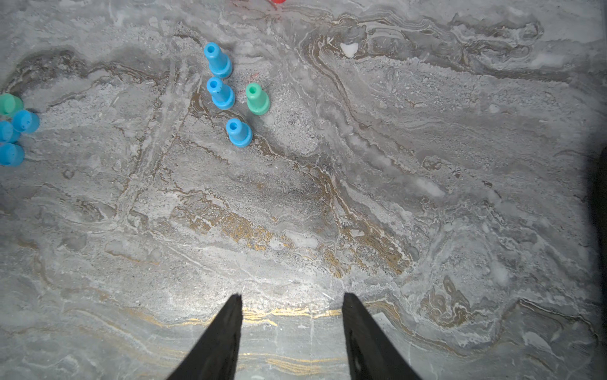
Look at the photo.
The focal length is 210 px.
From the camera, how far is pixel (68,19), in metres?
About 0.278 metres from the camera.
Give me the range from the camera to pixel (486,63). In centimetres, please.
25.0 centimetres or so.
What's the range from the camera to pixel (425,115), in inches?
It's roughly 9.8 inches from the lens.
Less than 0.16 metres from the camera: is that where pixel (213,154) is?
No
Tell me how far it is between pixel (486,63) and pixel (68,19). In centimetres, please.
Around 52.8 centimetres, point to point.
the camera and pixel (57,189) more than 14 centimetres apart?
Yes
